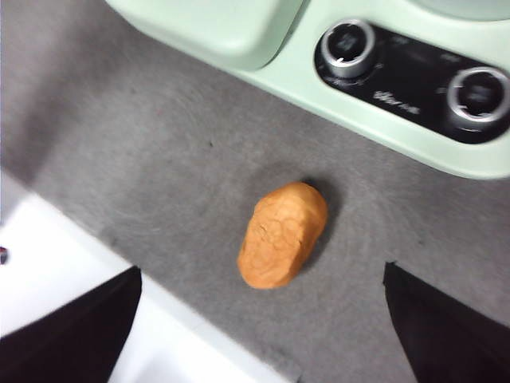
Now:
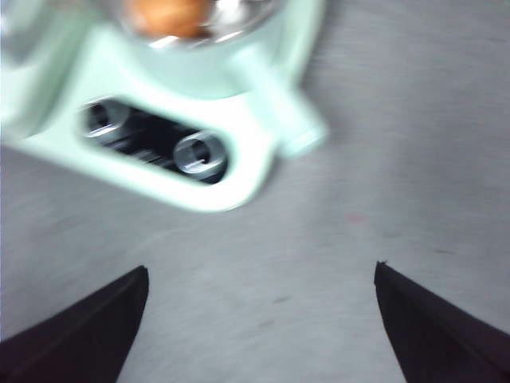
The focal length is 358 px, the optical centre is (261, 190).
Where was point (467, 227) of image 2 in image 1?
out of view
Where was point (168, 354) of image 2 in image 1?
[379, 331]
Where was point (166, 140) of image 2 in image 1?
[427, 76]
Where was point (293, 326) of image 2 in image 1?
out of view
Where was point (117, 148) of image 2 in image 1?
[360, 84]
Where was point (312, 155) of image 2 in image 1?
out of view
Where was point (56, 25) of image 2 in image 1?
out of view
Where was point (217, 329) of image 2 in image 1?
hidden
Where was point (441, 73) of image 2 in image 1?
out of view
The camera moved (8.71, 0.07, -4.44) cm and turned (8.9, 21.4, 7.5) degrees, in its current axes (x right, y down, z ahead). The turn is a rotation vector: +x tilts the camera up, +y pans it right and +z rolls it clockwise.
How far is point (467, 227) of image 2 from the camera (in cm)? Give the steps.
In image 1: out of view, so can't triangulate
Depth by eye ≈ 35.8 cm
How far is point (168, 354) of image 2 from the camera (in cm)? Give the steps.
In image 1: (379, 331)
Lens distortion: small
With the camera's turn undone = (379, 331) rotated by (-8.9, -21.4, -7.5) degrees = (266, 381)
Parallax in x = 266 - 168 = 98 px
Pixels from centre = 266 - 261 = 5 px
Depth = (focal length × move right - pixels from centre × move ahead) / parallax = (358 × 8.71 - 5 × (-4.44)) / 98 = (3118.18 - (-22.2)) / 98 = 3140.38 / 98 = 32.0 cm
